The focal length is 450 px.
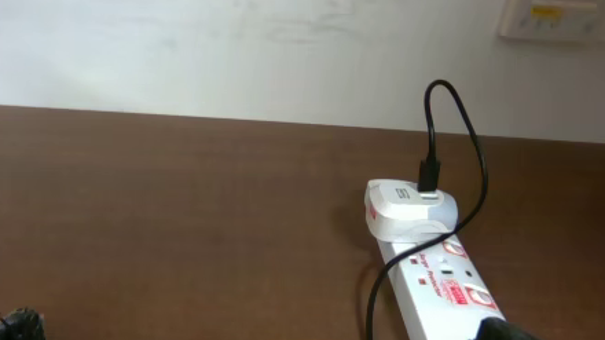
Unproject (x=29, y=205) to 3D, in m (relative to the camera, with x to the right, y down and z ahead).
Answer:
(-0.254, 0.033, 0.393)

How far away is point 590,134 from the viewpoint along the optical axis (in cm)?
68.4

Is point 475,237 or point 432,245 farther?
point 475,237

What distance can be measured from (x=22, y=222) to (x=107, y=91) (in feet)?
0.853

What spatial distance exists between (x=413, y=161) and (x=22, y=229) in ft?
1.418

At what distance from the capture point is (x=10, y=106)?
0.578 meters

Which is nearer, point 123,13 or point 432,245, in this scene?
point 432,245

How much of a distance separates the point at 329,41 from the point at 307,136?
125 mm

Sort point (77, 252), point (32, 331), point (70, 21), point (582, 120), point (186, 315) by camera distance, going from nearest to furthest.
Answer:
point (32, 331) → point (186, 315) → point (77, 252) → point (70, 21) → point (582, 120)

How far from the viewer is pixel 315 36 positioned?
578 millimetres

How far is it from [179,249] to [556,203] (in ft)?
1.350

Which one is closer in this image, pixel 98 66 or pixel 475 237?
pixel 475 237

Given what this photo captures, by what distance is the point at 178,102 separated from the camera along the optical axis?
60.0 centimetres

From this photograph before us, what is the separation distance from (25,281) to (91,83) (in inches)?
13.31

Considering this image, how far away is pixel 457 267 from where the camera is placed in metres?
0.353

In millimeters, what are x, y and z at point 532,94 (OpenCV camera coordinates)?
(317, -105, 645)

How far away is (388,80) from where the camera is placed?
0.615m

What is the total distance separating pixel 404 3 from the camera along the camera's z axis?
0.571 meters

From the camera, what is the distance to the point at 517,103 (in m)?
0.650

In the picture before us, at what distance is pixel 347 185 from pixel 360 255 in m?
0.118

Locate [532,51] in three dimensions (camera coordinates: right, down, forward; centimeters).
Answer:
(30.2, -15.6, 61.6)

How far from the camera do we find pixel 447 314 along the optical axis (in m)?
0.307

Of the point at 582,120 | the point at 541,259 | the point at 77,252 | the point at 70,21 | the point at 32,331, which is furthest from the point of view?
the point at 582,120
